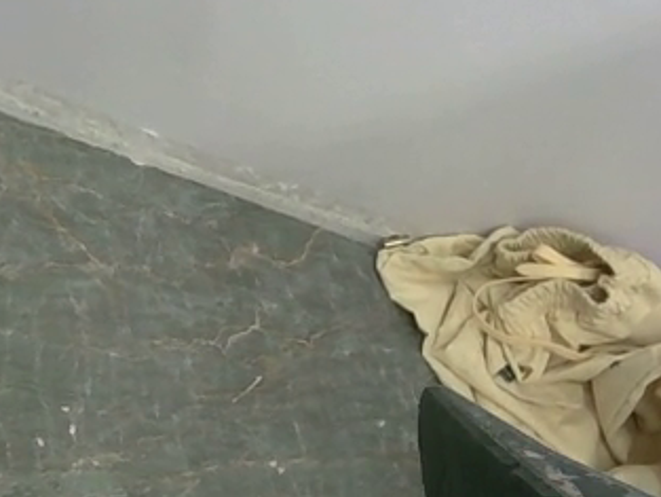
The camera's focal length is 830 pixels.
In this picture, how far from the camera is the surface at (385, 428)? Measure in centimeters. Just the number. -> 62.6
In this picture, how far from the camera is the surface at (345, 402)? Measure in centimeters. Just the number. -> 61.4
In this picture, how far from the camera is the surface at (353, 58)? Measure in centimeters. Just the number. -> 54.8
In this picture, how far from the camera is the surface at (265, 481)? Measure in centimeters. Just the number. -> 53.6
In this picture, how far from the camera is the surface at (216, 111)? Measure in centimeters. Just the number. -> 57.4
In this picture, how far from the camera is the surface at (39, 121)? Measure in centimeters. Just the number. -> 55.4
